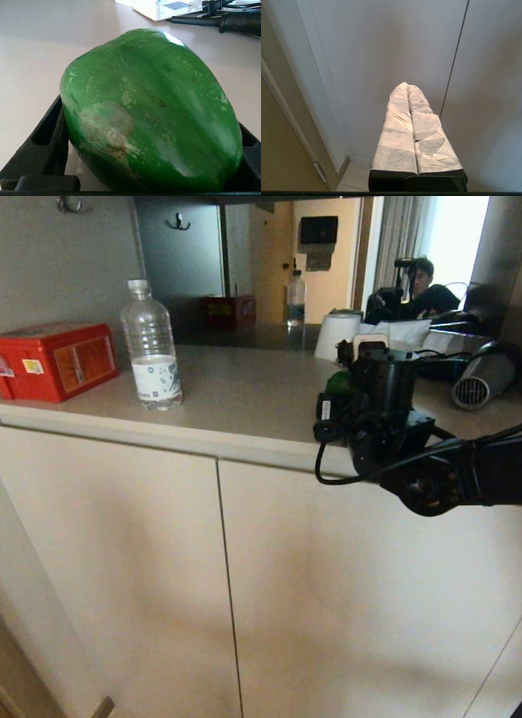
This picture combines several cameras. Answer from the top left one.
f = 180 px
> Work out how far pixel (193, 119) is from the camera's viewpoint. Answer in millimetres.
About 65 mm from the camera.
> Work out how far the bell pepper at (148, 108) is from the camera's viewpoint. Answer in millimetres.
About 64 mm from the camera.
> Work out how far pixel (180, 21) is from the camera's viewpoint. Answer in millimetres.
About 273 mm from the camera.
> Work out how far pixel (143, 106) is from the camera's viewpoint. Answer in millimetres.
About 64 mm from the camera.
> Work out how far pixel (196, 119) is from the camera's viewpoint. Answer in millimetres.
About 65 mm from the camera.
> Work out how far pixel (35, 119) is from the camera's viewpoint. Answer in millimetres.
About 158 mm from the camera.
